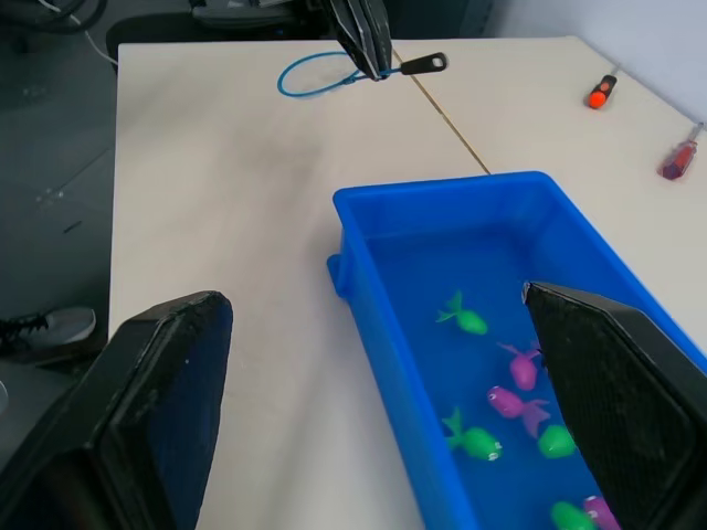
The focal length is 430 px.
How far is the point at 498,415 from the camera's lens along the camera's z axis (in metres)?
0.277

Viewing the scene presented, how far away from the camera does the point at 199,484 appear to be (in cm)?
7.2

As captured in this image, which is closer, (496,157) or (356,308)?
(356,308)

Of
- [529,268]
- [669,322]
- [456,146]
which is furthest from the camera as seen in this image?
[456,146]

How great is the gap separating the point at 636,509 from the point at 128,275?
1.137 feet

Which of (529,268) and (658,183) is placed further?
(658,183)

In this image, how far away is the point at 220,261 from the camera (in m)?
0.351

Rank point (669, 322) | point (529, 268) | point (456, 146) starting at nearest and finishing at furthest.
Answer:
point (669, 322) → point (529, 268) → point (456, 146)

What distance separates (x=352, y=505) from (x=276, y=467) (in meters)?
0.050

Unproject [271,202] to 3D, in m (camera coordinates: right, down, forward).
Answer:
(-0.076, -0.054, 0.399)

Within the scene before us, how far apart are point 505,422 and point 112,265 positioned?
309 mm

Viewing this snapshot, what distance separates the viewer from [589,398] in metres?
0.074

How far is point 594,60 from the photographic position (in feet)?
2.348

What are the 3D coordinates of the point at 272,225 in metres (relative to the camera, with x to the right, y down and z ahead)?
(-0.071, -0.031, 0.379)

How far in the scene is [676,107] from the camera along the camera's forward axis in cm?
65.0

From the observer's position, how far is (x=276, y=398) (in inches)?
11.24

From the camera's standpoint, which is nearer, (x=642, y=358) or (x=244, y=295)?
(x=642, y=358)

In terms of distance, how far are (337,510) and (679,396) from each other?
23.4 centimetres

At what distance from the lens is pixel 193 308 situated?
0.267ft

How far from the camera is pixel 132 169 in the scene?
409 mm

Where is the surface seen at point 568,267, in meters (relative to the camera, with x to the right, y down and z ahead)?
(0.165, 0.005, 0.331)

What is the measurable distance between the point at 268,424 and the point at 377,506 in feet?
0.268
